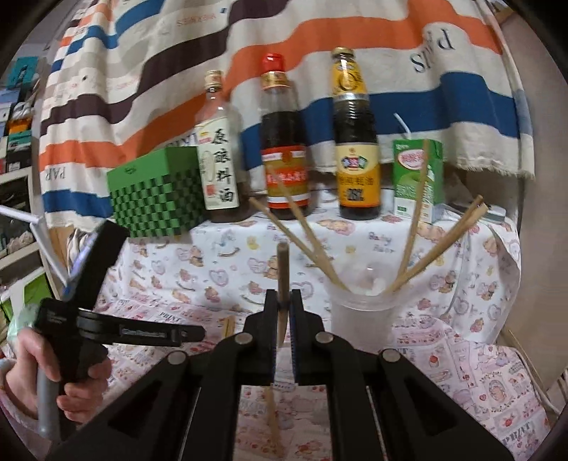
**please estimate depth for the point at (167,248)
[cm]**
33.3

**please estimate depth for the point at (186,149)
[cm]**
29.3

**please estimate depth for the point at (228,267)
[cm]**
31.8

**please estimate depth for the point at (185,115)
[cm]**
34.7

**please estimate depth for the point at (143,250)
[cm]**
35.2

